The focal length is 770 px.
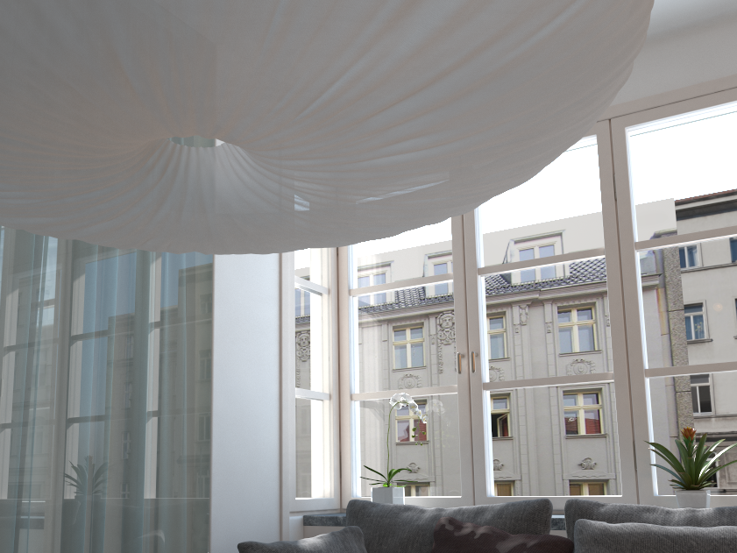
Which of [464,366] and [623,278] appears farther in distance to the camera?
[464,366]

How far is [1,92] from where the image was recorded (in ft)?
3.35

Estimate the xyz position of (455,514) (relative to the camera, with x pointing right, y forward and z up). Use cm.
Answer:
(32, 277, -87)

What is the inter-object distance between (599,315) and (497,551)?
193ft

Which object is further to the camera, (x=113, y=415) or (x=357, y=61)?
(x=113, y=415)

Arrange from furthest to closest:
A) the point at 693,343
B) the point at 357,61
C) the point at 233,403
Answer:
the point at 693,343 > the point at 233,403 > the point at 357,61

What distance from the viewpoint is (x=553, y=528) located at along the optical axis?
9.35ft

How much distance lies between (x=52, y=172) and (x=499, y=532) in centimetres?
191

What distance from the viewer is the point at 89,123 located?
3.63ft

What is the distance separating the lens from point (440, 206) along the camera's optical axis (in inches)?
60.1

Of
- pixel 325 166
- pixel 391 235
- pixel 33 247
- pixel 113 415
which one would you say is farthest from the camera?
pixel 113 415

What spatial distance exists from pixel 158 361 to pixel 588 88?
198cm

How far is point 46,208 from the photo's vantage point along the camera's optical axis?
1.42 metres

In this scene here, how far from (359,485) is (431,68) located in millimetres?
40415

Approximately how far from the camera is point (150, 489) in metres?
2.63

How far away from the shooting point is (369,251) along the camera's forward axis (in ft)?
107

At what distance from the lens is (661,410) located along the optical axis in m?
55.0

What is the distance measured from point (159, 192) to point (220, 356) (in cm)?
174

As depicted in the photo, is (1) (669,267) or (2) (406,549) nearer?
(2) (406,549)

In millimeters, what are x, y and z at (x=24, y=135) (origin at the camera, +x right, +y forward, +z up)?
(-500, 1137, 204)

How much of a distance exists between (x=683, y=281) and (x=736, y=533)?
2311 inches

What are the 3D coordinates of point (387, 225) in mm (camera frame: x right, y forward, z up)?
(39, 1614, 103)

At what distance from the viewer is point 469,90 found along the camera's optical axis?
1.11 metres
